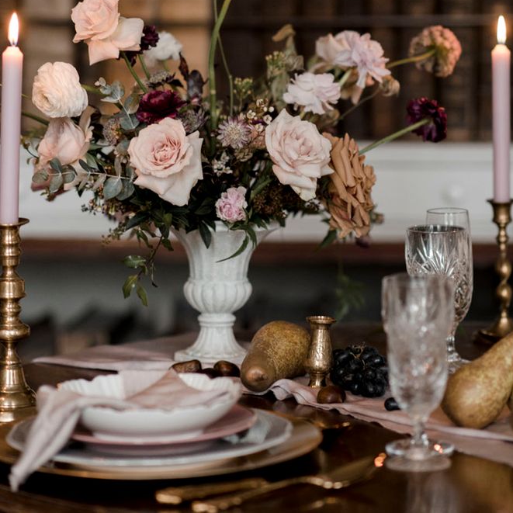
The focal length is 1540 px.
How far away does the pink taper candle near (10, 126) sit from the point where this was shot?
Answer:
Approximately 66.4 inches.
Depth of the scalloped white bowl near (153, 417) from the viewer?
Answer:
It's about 54.0 inches away.
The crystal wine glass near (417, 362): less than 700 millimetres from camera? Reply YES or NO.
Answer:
NO
